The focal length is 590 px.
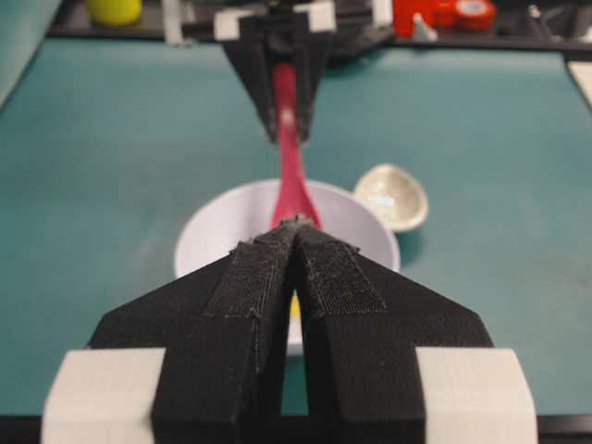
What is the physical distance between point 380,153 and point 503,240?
11.9cm

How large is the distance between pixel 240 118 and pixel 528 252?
24.9cm

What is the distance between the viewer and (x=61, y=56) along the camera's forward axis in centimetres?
57.3

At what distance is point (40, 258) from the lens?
37.8 centimetres

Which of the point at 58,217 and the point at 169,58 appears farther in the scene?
the point at 169,58

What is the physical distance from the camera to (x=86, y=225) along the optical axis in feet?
1.31

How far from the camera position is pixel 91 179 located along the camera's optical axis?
1.426 feet

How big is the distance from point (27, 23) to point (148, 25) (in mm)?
117

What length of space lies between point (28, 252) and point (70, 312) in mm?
64

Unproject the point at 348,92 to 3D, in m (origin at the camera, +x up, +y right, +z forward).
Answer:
(0.111, 0.056, 0.522)

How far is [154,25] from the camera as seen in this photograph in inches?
24.08

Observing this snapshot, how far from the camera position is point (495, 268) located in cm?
36.8

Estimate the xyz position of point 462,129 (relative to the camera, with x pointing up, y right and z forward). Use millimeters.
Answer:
(72, 144, 480)

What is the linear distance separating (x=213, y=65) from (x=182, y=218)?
0.21 metres

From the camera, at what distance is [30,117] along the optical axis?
49.7 cm

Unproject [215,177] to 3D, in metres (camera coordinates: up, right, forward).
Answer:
(0.030, -0.052, 0.436)

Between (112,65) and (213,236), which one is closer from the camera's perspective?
(213,236)

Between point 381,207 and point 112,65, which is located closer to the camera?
point 381,207

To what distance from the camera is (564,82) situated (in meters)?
0.53

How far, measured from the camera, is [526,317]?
340mm

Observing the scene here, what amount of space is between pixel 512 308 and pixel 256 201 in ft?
0.55
